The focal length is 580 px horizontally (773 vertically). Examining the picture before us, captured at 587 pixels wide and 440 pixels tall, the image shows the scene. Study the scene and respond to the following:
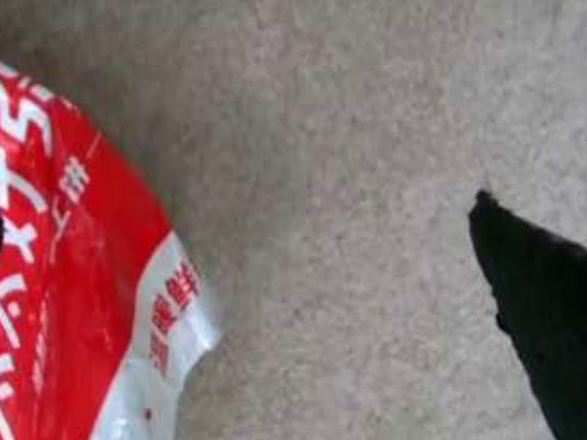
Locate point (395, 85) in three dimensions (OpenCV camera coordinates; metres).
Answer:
(0.029, -0.030, 0.180)

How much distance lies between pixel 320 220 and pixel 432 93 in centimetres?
4.4

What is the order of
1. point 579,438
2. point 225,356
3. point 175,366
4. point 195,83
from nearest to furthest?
point 579,438, point 175,366, point 195,83, point 225,356

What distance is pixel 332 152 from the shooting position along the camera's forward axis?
0.591 feet

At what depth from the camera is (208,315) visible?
13.6 cm

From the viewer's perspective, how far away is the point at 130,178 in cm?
12.6

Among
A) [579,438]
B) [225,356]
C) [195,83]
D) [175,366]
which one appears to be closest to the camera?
[579,438]

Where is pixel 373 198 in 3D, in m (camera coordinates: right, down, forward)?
(0.024, -0.005, 0.192)

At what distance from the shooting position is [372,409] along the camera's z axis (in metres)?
0.231

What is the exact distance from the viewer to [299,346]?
205 millimetres

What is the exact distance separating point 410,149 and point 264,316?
61mm

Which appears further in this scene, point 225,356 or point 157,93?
point 225,356

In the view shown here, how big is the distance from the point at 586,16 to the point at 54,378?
6.95 inches

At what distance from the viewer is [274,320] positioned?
0.644ft

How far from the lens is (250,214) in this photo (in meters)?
0.177

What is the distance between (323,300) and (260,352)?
0.99 inches

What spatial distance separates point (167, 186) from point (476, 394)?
0.152m

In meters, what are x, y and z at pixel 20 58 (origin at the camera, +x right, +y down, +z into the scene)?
(-0.067, -0.030, 0.134)

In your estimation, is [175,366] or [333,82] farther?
[333,82]

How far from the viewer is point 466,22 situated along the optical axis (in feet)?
0.594

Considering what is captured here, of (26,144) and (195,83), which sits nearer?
(26,144)

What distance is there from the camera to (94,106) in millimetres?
146

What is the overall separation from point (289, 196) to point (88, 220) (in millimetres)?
76
